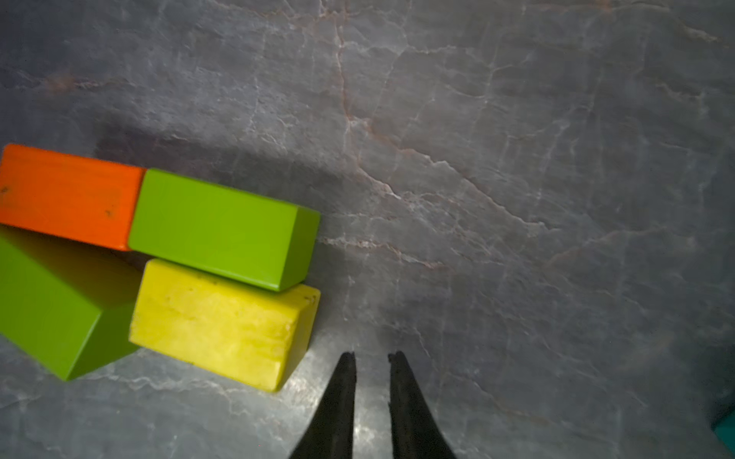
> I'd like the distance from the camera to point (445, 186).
roughly 11.9 cm
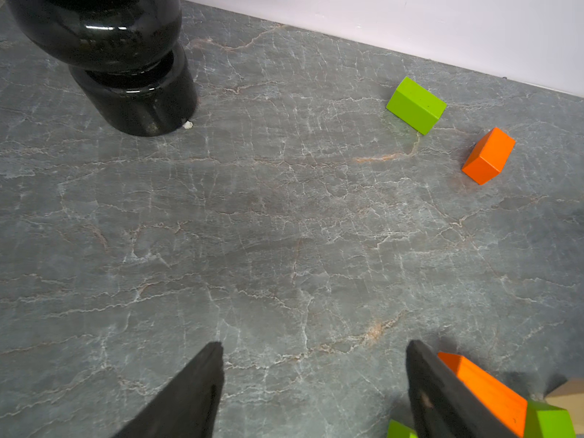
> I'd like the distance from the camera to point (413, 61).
roughly 34.9 cm
